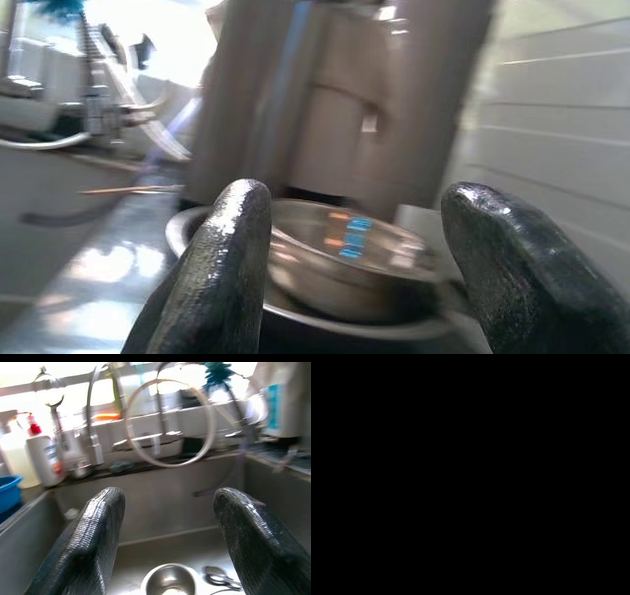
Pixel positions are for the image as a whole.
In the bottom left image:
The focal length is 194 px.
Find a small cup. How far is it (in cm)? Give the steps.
Pixel: (170, 580)
Edges: (143, 579), (199, 579)
Size in pixels = 199 - 143 = 56 px
Actual size ≈ 12.3 cm
Distance from the camera = focal length · actual size / size in pixels = 194 · 12.3 / 56 = 42.6 cm
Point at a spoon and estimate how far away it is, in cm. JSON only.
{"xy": [220, 578], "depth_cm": 42.8}
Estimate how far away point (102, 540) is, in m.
0.063
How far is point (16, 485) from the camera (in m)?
0.419
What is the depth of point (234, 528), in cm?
7.9
